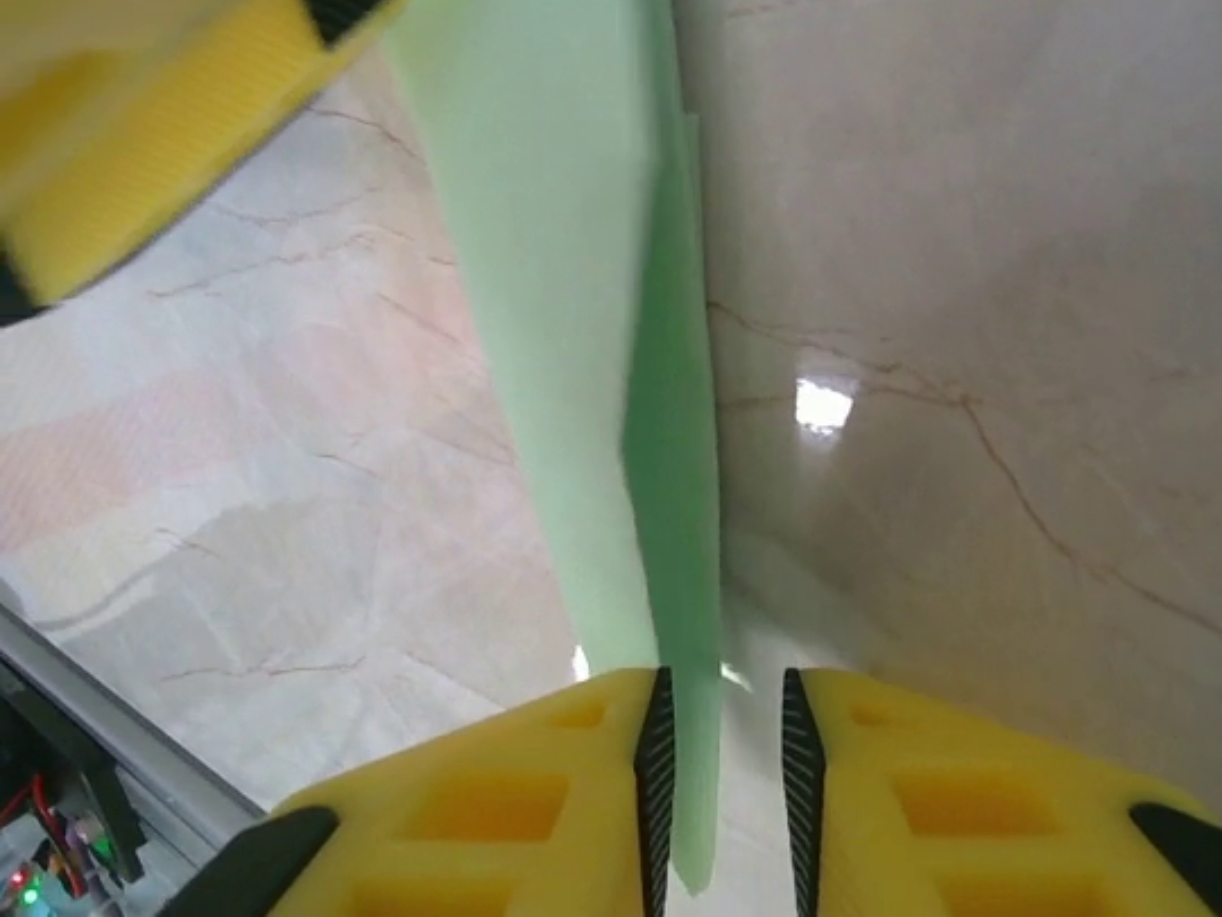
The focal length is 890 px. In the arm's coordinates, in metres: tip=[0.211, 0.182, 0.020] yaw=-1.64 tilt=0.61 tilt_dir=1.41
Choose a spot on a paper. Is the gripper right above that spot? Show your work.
Paper: pixel (589, 238)
Spot straight below the gripper: (786, 649)
Offset right in the picture ≈ -0.024 m
Offset up in the picture ≈ 0.045 m
Picture right, in the arm's axes = (cos(yaw), sin(yaw)) = (cos(-1.64), sin(-1.64)) = (-0.069, -0.998)
Picture up, in the arm's axes = (-sin(yaw), cos(yaw)) = (0.998, -0.069)
Move = offset right × picture right + offset up × picture up = -0.024 × (-0.069, -0.998) + 0.045 × (0.998, -0.069) = (0.047, 0.021) m
New position = tip + move = (0.211, 0.182) + (0.047, 0.021) = (0.258, 0.203) m
Length of the move = √(0.047² + 0.021²) = 0.051 m
Lined up (within 0.02 m)? 0.051 ≥ 0.02, so no
